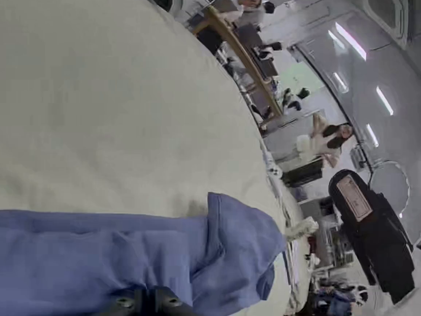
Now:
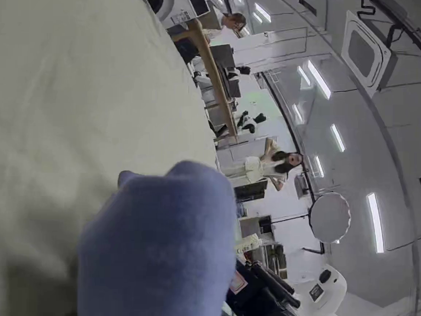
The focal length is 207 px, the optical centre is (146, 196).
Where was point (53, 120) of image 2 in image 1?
[64, 140]
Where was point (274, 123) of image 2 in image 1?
[318, 96]
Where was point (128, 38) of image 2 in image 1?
[135, 45]
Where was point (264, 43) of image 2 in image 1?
[288, 13]
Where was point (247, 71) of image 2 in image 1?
[279, 46]
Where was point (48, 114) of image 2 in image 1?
[58, 135]
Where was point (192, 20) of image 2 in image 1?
[206, 8]
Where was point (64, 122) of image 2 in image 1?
[73, 139]
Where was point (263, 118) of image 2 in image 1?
[306, 92]
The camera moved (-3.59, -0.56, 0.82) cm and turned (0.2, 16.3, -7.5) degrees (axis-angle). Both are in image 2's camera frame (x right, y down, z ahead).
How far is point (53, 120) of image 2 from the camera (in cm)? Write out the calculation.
Match in image 1: (64, 140)
Lens distortion: too large to triangulate
Estimated depth: about 11.0 cm
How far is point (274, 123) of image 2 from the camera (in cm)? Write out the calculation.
Match in image 1: (318, 96)
Lens distortion: too large to triangulate
Estimated depth: about 450.7 cm
